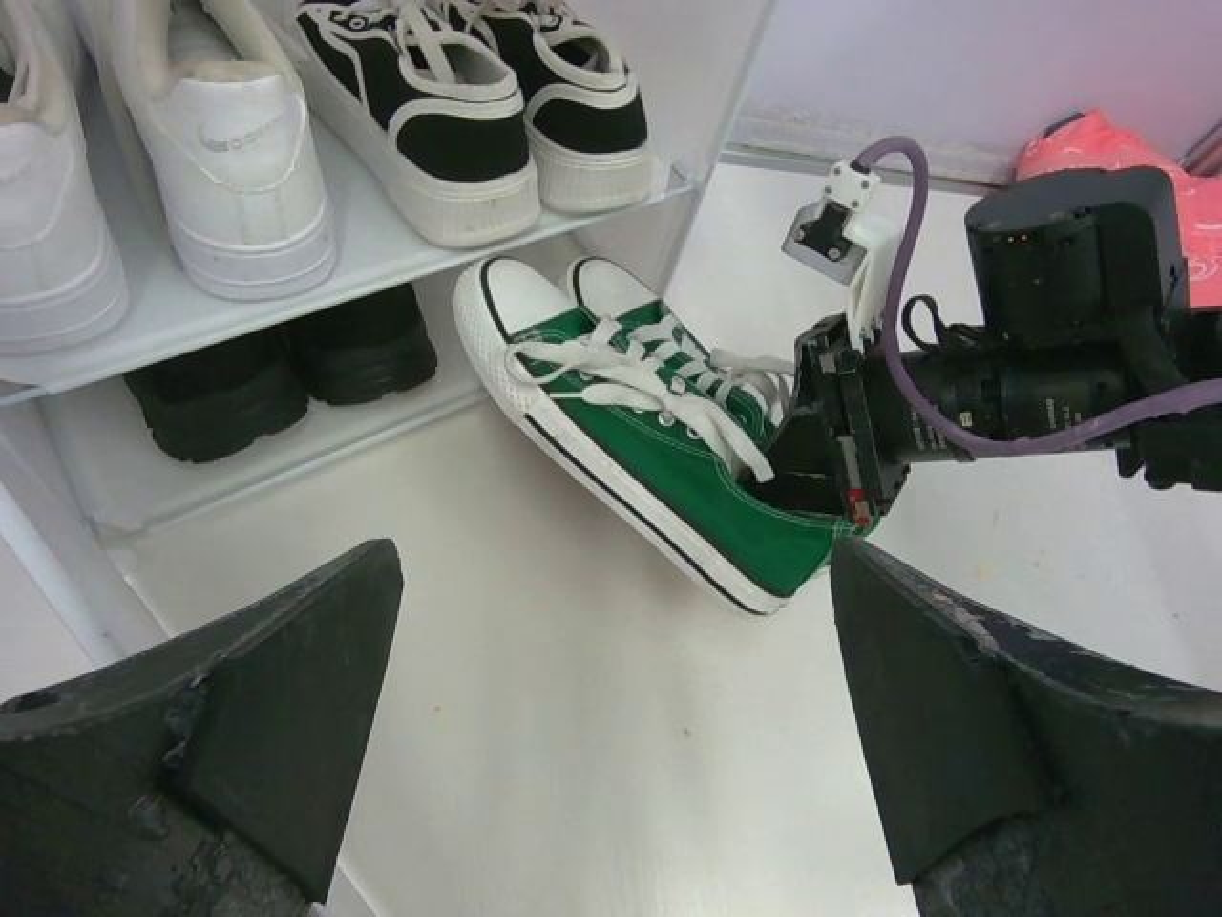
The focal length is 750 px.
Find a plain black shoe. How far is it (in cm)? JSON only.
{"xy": [222, 396], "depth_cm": 42.4}
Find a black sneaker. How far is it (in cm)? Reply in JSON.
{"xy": [363, 352], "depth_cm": 46.9}
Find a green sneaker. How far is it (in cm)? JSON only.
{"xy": [652, 444], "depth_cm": 39.6}
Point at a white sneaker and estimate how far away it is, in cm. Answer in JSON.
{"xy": [214, 96], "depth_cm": 28.6}
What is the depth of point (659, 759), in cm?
45.8
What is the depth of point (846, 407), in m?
0.358
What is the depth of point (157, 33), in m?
0.317
